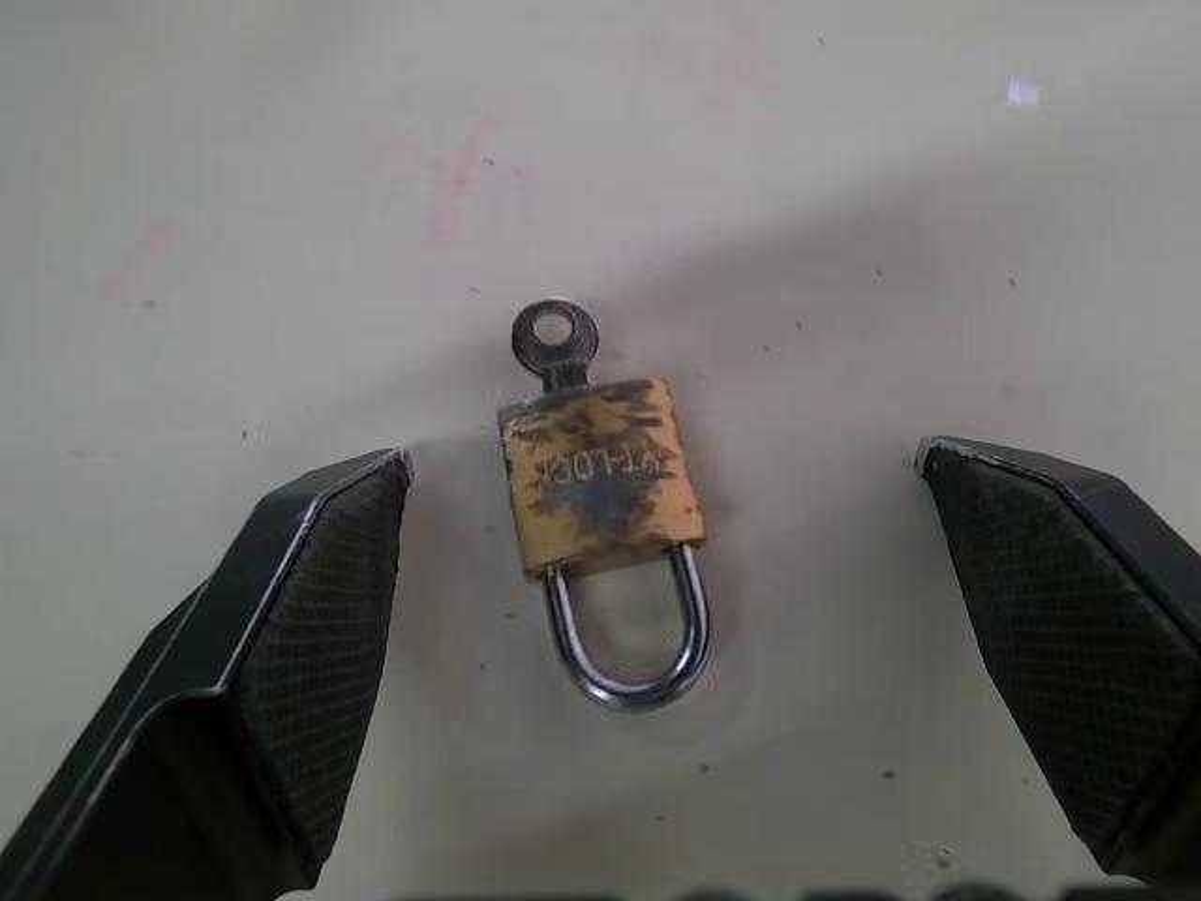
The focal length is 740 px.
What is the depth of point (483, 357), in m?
0.11
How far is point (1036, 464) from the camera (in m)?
0.08
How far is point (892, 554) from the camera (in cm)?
9.9
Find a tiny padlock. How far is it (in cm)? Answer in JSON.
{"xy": [603, 496], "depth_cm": 9.2}
